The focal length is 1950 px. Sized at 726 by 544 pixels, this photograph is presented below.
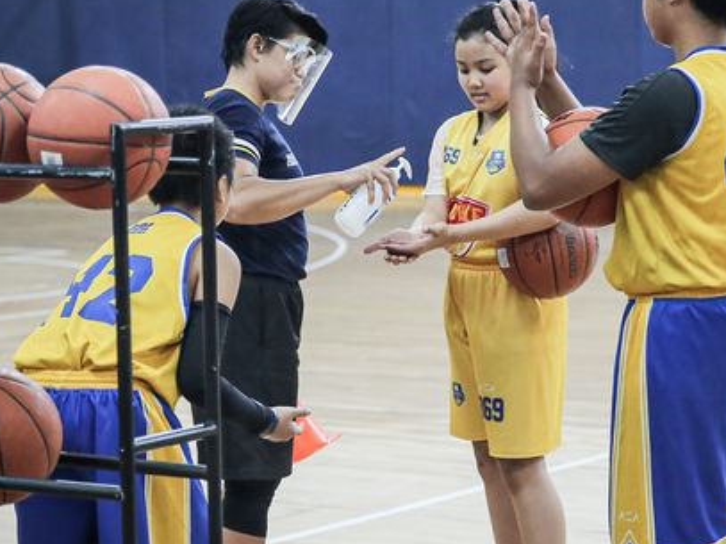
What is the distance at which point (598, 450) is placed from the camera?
7802mm

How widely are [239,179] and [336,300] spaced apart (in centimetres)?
777

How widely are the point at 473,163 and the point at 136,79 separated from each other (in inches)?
61.1

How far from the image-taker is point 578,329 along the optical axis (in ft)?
36.6

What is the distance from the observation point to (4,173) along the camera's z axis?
3.46 meters

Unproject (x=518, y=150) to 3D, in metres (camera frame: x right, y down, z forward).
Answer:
(0.31, -0.24, 3.88)

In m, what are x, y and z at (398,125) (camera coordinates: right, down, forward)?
(0.37, -1.53, 20.49)

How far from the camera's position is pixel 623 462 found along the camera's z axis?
12.6 feet

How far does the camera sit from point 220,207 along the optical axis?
157 inches

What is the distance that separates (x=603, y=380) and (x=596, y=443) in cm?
154

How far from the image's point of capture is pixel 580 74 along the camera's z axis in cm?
1961

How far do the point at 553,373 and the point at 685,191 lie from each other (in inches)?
52.2

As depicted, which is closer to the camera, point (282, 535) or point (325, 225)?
point (282, 535)

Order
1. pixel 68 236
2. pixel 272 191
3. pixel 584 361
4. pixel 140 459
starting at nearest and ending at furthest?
pixel 140 459
pixel 272 191
pixel 584 361
pixel 68 236

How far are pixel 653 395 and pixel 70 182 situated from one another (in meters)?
1.20

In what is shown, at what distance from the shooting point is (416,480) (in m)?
7.27

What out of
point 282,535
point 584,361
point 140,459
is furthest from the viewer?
point 584,361

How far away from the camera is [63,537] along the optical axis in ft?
12.8

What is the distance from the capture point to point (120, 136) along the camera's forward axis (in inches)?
131

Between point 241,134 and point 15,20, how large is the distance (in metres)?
18.3

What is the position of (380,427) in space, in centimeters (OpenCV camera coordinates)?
(8, 66, 837)

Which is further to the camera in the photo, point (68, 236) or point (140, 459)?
point (68, 236)

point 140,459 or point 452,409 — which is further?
point 452,409
